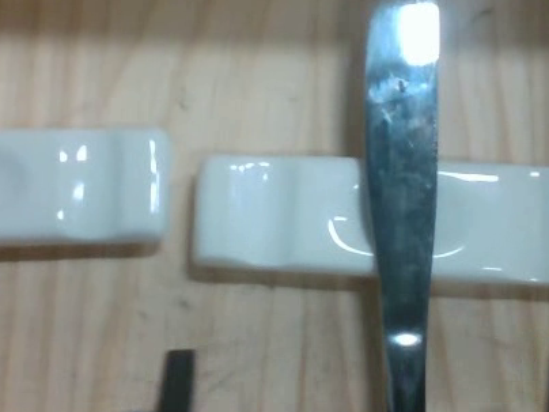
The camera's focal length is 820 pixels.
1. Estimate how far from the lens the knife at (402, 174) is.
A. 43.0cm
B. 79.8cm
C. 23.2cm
C.
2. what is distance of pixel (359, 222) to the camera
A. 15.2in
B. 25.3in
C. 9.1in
C.
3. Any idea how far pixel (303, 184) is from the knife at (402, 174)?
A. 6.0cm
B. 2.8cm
B.
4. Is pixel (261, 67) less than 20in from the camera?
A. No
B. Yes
B.
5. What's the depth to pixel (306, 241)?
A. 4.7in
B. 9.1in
B.
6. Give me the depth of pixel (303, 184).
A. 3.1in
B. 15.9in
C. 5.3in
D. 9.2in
D.
